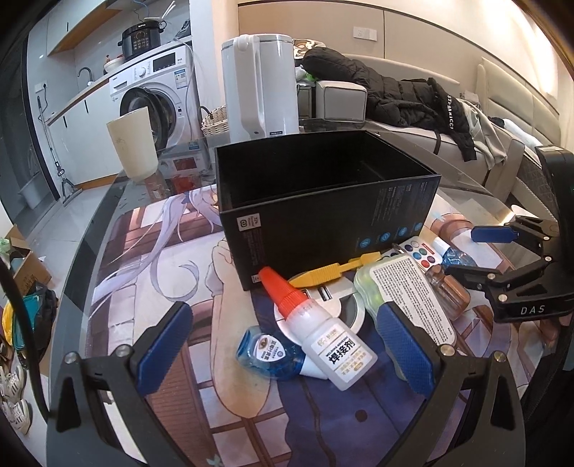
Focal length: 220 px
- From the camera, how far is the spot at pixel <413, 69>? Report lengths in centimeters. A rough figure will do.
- ~100 centimeters.
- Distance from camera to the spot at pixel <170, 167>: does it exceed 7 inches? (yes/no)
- Yes.
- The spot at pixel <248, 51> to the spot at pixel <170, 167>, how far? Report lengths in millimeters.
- ~251 millimeters.
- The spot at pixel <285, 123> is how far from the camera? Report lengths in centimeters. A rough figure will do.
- ~37 centimeters.
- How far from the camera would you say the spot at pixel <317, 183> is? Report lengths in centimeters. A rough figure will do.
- ~25 centimeters.
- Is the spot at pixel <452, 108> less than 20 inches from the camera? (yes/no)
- No.
